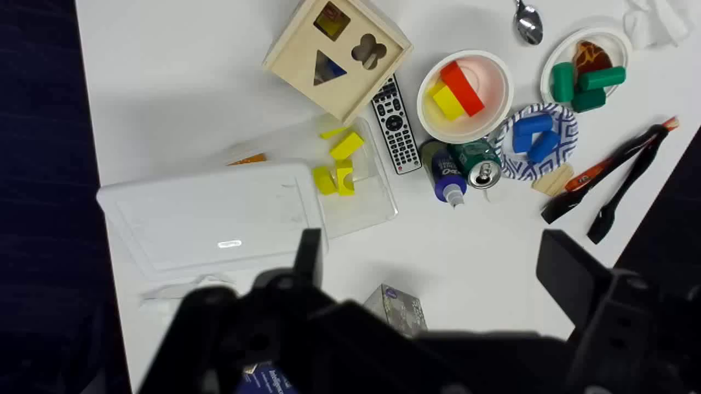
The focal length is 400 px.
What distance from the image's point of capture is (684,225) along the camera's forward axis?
184.1 centimetres

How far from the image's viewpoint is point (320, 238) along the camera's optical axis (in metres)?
0.149

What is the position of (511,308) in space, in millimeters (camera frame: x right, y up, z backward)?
(388, -271, -986)

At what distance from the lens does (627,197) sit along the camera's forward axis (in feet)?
2.725

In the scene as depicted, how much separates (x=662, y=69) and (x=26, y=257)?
225.9cm

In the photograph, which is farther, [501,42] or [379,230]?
[379,230]

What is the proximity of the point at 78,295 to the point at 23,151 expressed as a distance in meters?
0.735

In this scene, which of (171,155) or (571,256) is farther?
(171,155)

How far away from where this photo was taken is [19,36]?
129.4 cm

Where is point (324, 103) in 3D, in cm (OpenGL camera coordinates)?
(-4.0, 13.1, -55.2)

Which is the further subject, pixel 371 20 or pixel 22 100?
pixel 22 100

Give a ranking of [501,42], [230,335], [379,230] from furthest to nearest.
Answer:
[379,230] → [501,42] → [230,335]

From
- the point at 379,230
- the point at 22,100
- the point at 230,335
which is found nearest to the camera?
the point at 230,335

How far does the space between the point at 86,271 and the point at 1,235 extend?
34.3 centimetres

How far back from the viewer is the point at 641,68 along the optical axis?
2.244ft

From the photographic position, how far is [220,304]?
0.104m

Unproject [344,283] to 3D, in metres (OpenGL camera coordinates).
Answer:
(-0.021, -0.193, -0.913)

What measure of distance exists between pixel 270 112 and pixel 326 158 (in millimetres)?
129

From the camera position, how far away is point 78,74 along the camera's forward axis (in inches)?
53.85

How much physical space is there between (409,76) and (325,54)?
193 mm

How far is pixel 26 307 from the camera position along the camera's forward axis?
1.893 meters

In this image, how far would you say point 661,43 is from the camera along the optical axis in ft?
2.128

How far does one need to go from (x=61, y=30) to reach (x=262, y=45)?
42.59 inches
